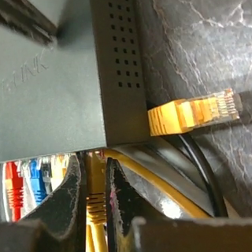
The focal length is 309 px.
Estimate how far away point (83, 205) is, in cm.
9.4
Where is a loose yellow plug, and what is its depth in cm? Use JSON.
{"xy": [195, 110], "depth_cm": 12.1}
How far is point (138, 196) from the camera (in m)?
0.098
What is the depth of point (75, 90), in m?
0.139
